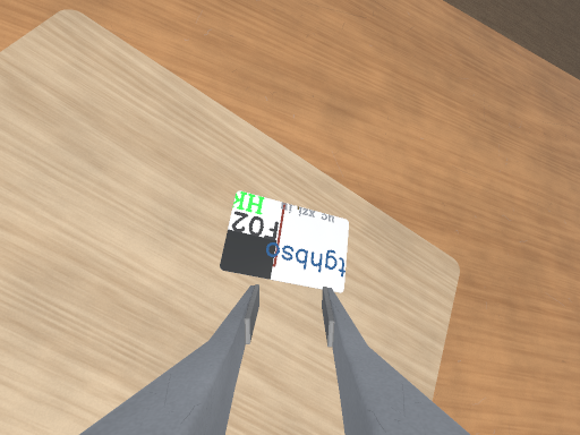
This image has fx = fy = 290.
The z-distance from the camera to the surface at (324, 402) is 6.9 inches.
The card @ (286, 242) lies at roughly 7.7 inches from the camera.
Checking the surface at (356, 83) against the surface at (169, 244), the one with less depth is the surface at (169, 244).
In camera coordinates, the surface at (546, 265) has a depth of 11.0 inches.
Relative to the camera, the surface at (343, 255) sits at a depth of 8.2 inches.
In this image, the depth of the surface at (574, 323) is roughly 10.7 inches.
